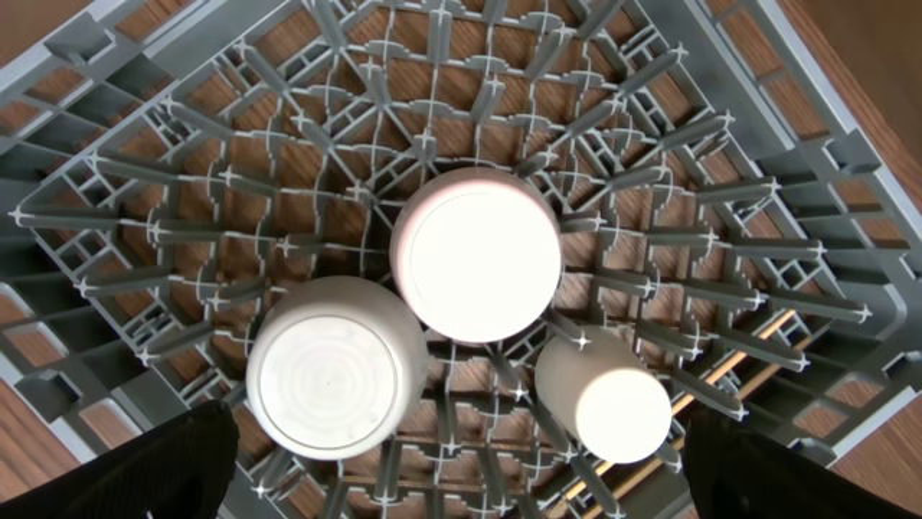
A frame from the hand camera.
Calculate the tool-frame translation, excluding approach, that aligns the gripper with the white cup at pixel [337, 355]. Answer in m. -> Left 0.073 m / down 0.100 m
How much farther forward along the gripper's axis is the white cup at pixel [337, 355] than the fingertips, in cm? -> 15.4 cm
